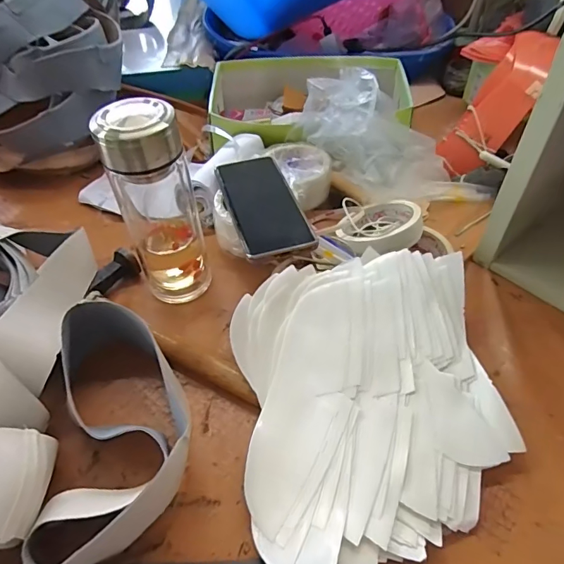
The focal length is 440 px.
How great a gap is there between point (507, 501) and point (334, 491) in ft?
0.447

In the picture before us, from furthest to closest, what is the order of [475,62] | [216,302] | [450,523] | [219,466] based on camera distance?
[475,62] → [216,302] → [219,466] → [450,523]

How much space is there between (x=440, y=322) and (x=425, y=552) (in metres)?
0.187

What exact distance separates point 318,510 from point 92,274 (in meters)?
0.323

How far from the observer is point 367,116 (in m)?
0.501

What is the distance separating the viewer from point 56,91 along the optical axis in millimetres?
589

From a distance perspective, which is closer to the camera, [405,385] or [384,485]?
[384,485]

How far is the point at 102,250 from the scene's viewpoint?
0.552 meters

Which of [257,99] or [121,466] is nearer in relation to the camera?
[121,466]

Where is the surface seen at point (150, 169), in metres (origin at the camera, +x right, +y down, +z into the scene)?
(-0.109, -0.094, 0.368)

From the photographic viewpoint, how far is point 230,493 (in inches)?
13.78

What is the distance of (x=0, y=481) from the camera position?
29.3 centimetres

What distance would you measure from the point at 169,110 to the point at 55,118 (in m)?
0.343

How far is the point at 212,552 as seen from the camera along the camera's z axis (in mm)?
322

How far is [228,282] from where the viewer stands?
493 millimetres

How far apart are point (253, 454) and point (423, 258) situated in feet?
0.783

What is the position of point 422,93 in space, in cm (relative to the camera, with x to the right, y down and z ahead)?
(25.5, -34.2, 79.9)

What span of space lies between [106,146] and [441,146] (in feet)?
1.577

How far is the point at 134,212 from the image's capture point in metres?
0.422

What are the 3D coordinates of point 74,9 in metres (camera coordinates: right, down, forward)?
(-0.297, -0.391, 0.631)

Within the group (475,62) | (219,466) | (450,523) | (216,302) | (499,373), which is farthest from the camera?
(475,62)

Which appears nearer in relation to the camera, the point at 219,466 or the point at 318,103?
the point at 219,466

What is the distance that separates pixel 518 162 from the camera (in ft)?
1.335
